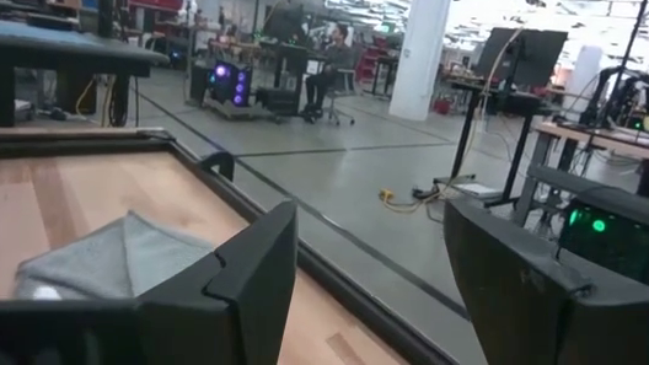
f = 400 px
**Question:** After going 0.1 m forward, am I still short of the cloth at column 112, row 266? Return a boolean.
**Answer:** true

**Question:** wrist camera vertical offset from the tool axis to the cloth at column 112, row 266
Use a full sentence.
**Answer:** Measured in the wrist cam image, the cloth at column 112, row 266's vertical distance from the end effector's aim line is 0.193 m down.

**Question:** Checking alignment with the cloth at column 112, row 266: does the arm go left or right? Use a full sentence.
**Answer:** Measured against the claw, the cloth at column 112, row 266 lies left.

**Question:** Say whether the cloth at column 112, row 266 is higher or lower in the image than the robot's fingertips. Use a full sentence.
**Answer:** The cloth at column 112, row 266 is lower in the image.

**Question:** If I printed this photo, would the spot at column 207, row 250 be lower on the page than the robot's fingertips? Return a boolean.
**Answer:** True.

